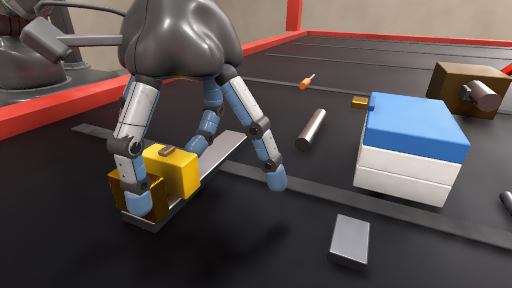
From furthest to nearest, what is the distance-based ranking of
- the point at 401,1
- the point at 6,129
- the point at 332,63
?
1. the point at 401,1
2. the point at 332,63
3. the point at 6,129

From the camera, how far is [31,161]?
1.101 ft

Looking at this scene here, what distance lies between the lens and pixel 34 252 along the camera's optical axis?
0.704 ft

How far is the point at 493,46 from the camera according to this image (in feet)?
4.97

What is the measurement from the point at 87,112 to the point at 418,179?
0.54 m

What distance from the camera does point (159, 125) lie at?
1.452ft

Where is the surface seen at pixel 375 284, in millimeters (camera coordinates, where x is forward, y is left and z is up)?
(195, -90, -106)

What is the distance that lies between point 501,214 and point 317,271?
0.700ft

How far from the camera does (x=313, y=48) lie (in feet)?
4.25

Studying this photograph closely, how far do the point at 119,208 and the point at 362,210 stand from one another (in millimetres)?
237

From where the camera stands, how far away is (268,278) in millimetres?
198

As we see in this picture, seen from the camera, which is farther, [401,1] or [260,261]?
[401,1]

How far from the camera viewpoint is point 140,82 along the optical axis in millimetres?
186

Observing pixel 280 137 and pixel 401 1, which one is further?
pixel 401 1

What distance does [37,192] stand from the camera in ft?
0.92

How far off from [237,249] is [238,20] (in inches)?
221.03

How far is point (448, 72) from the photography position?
489 mm

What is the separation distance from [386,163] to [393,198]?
4.2 cm

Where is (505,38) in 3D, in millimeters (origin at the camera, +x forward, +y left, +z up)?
(3755, -3606, 1525)

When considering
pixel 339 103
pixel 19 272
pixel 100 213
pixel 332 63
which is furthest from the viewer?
pixel 332 63

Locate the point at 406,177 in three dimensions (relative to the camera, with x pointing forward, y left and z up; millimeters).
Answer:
(273, -158, -35)

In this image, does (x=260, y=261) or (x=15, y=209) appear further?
(x=15, y=209)

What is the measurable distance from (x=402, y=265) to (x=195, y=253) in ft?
0.56
